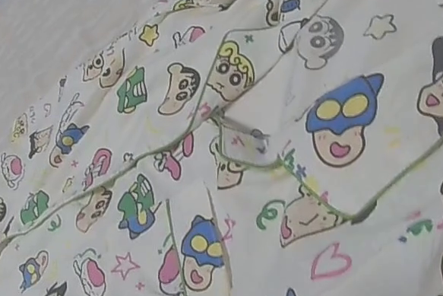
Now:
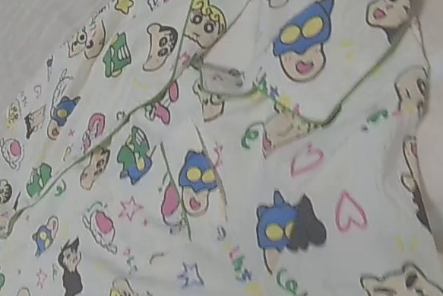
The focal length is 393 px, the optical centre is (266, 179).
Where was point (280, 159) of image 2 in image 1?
[299, 253]
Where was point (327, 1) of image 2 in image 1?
[375, 78]
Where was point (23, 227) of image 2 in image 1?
[11, 255]
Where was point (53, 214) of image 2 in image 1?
[44, 249]
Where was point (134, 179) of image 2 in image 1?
[133, 233]
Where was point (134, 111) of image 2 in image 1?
[142, 156]
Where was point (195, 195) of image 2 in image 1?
[198, 268]
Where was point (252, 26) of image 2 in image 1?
[283, 85]
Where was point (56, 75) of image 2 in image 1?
[67, 97]
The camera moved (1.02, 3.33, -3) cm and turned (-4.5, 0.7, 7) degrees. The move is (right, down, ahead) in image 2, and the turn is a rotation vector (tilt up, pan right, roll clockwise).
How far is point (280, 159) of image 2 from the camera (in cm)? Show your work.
Same point in image 1: (299, 253)
Lens distortion: small
Without the rotation = (299, 253) rotated by (4.5, -0.7, -7) degrees = (301, 217)
Parallax in y = 217 - 159 = 58 px
Pixels from centre = 217 - 179 = 38 px
Depth = (focal length · move down - pixels from centre · move ahead) / parallax = (393 · 3.33 - 38 · (-3)) / 58 = (1308.69 - (-114)) / 58 = 1422.69 / 58 = 24.5 cm
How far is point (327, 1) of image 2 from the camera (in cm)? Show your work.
Same point in image 1: (375, 78)
Lens distortion: too large to triangulate
Depth ≈ 22.5 cm
